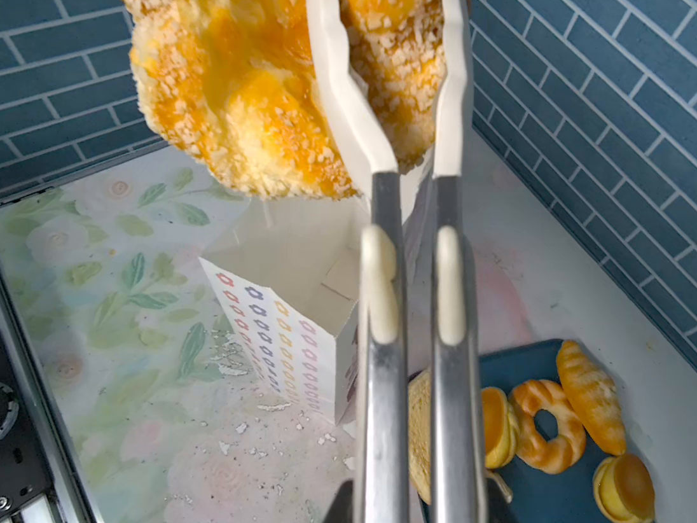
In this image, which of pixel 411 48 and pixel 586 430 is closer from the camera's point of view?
pixel 411 48

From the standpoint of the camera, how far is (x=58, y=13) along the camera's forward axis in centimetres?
56.0

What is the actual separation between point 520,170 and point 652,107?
0.253m

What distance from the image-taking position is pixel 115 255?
61.9 centimetres

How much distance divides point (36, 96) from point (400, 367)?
0.712 m

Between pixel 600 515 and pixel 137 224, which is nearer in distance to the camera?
pixel 600 515

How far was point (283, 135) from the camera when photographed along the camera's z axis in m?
0.134

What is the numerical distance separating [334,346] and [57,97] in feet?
1.812

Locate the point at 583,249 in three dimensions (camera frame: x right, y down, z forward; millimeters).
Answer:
(399, -19, 675)

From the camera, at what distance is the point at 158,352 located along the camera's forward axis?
1.839 ft

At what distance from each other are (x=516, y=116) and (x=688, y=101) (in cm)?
26.8

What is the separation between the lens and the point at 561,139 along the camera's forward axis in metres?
0.630

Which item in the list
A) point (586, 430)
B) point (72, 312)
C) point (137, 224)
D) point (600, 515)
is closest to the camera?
point (600, 515)

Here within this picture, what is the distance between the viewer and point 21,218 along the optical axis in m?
0.639

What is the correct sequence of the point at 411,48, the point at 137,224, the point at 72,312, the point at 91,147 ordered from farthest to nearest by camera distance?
the point at 91,147
the point at 137,224
the point at 72,312
the point at 411,48

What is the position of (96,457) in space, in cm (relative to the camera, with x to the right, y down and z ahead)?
(-26.2, 19.5, 50.9)

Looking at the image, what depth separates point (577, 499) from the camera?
0.493 metres

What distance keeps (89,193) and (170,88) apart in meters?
0.602

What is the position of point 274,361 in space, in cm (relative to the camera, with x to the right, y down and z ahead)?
(-6.7, 9.2, 43.7)

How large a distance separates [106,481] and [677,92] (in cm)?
76.2

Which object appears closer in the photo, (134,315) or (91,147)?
(134,315)

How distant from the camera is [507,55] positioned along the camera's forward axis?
2.148 feet

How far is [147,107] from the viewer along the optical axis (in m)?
0.147
